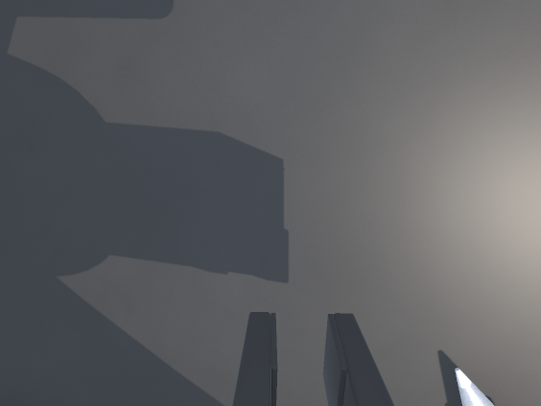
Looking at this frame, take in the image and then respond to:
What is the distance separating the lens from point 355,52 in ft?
0.39

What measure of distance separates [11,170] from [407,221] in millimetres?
159

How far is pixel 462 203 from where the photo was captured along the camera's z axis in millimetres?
124

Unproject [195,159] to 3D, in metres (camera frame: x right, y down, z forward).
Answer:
(-0.028, -0.016, 0.139)

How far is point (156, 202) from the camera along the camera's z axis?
0.480ft

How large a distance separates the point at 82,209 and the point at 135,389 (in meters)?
0.09

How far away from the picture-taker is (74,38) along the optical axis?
13.6 centimetres

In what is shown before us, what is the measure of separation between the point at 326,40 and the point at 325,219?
60 millimetres

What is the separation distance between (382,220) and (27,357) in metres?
0.18

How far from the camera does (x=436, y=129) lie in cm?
12.0

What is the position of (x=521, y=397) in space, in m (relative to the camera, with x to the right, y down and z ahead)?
(0.090, 0.070, 0.137)

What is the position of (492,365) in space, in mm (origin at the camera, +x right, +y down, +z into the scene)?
(79, 58, 136)

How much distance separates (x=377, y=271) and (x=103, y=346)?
4.93 inches

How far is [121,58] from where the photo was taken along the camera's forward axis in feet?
0.44

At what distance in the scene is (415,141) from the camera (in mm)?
122

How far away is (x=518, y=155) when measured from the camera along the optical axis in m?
0.12

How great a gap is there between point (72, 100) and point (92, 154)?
2.1cm

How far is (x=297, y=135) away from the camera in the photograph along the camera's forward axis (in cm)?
12.9
